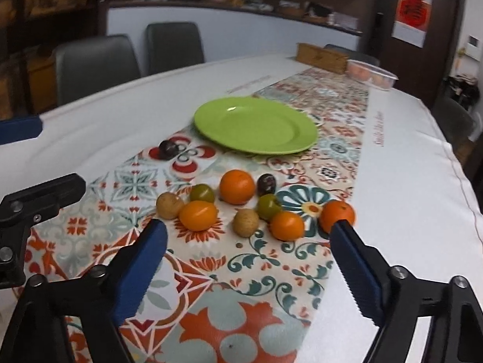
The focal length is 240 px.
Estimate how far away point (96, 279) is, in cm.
6.1
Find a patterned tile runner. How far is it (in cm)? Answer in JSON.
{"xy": [221, 320], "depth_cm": 15.7}
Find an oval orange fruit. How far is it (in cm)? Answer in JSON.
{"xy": [237, 187], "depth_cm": 25.8}
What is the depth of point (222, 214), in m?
0.257
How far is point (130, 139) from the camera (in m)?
0.360
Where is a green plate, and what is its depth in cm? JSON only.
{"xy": [248, 124], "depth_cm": 43.9}
